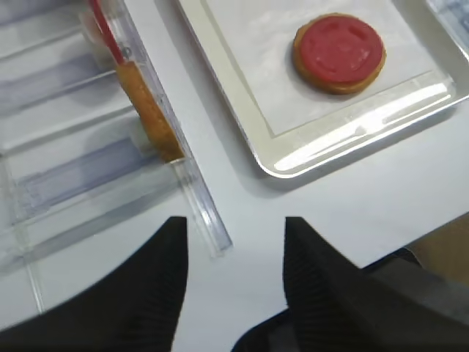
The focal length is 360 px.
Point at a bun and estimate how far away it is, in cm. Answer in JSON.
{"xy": [339, 49], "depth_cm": 37.9}
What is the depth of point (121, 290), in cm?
7.3
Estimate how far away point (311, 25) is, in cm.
39.0
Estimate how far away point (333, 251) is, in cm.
9.3
